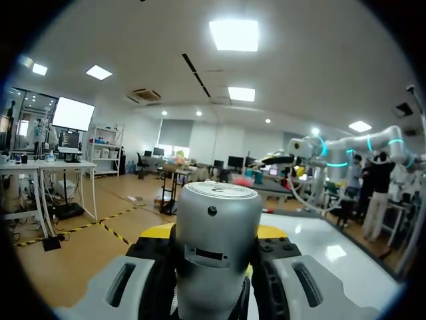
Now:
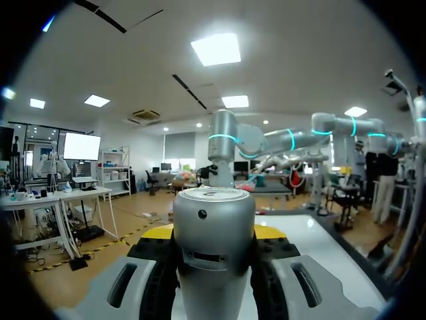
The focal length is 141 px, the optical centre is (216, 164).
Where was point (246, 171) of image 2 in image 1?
[240, 167]
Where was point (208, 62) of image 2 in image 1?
[223, 46]
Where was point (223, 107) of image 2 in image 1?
[228, 98]
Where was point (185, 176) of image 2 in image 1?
[178, 161]
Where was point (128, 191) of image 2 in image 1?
[117, 171]
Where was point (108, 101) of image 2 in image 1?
[110, 74]
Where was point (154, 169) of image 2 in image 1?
[146, 152]
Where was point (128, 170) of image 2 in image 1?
[119, 149]
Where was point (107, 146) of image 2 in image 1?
[102, 122]
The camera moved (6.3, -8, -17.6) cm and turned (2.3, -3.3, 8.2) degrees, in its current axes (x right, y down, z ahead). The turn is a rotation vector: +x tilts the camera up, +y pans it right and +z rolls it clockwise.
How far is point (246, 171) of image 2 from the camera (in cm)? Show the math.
In image 1: (240, 167)
Lens distortion: small
Corrected for the turn = (240, 167) rotated by (-2.3, 3.3, -8.2) degrees = (249, 169)
Disparity in x = 249 - 246 = 3 px, too small to triangulate
Estimated depth ≈ 482.1 cm
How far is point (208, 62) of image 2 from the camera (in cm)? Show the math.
In image 1: (223, 46)
Lens distortion: too large to triangulate
Estimated depth ≈ 168.0 cm
